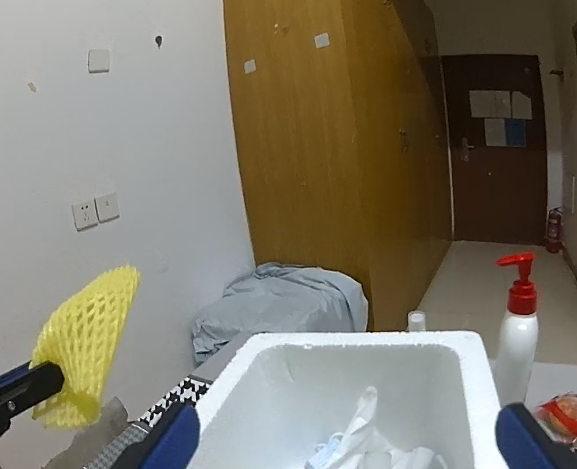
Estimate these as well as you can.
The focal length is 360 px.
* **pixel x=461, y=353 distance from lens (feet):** 0.7
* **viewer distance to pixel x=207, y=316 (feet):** 4.5
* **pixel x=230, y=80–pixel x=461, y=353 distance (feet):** 5.4
